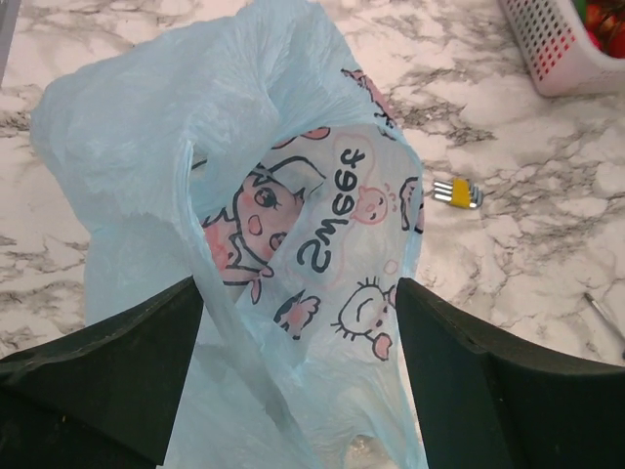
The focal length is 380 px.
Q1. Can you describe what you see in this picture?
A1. A light-blue plastic bag with pink cartoon prints stands between two dark gripper fingers on a marbled surface, with a small yellow and silver item, part of a thin object and the corner of a basket around it.

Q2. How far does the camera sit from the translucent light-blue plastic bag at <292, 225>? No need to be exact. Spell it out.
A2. thirty-eight centimetres

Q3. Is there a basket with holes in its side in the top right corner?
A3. Yes, part of a basket with holes in its side is in the top right corner.

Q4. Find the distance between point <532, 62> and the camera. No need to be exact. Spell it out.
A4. forty-nine centimetres

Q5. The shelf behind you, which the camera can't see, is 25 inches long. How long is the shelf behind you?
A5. The shelf behind me is 25 inches long.

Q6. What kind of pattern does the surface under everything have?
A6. It has a marble pattern, pale with brownish-grey veins.

